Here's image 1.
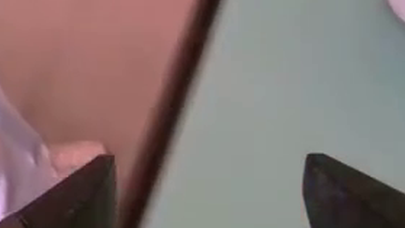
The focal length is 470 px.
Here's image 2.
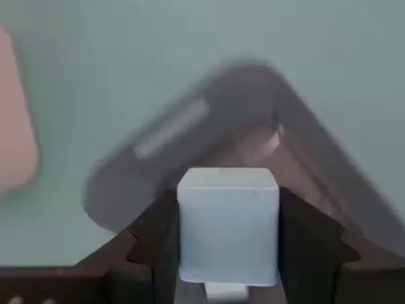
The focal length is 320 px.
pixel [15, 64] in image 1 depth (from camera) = 1253 mm
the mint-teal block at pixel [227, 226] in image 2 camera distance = 90 mm
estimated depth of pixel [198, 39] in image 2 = 276 mm
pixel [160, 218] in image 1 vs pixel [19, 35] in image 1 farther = pixel [19, 35] in image 1
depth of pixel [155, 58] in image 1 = 1143 mm
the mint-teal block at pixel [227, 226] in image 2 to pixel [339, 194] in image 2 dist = 163 mm
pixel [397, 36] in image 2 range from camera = 235 mm
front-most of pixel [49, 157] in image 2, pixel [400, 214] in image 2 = pixel [400, 214] in image 2
